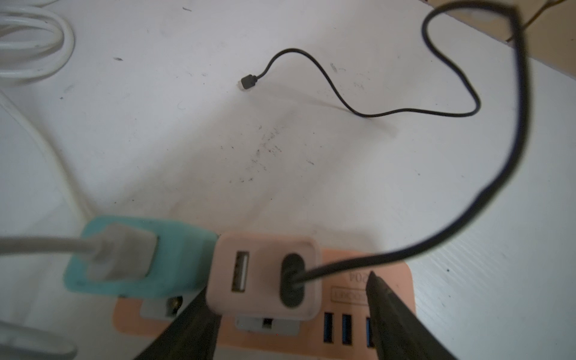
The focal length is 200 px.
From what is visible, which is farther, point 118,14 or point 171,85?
point 118,14

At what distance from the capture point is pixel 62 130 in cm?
19.1

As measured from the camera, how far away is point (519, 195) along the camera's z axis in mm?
167

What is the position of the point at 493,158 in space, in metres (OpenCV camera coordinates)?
(0.180, -0.015, 0.180)

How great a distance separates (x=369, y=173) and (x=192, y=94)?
0.627ft

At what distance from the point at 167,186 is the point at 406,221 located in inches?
7.71

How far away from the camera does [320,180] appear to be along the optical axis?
0.171 m

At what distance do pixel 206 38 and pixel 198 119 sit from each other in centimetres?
11.7

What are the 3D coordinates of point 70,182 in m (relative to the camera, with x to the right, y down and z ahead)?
(-0.188, 0.005, 0.170)

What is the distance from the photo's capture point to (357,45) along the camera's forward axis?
24.1 cm

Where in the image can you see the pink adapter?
(268, 258)

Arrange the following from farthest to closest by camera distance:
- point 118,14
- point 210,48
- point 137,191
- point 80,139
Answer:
point 118,14, point 210,48, point 80,139, point 137,191

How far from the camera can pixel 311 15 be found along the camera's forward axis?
0.266 metres

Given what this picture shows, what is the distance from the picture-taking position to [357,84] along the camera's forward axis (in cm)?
21.5

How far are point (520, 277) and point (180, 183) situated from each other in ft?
0.871

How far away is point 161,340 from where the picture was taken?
0.065 meters

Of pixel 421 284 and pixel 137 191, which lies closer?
pixel 421 284

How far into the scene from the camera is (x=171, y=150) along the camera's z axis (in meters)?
0.183
